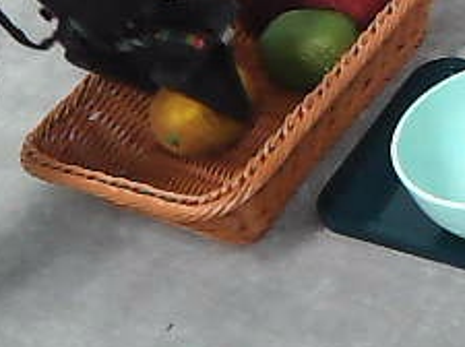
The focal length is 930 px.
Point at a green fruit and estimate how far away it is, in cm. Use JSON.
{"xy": [302, 42], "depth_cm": 61.2}
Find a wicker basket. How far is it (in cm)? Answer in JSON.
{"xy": [91, 145], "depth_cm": 63.9}
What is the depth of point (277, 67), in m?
0.628
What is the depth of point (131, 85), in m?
0.595
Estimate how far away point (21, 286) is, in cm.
60.9
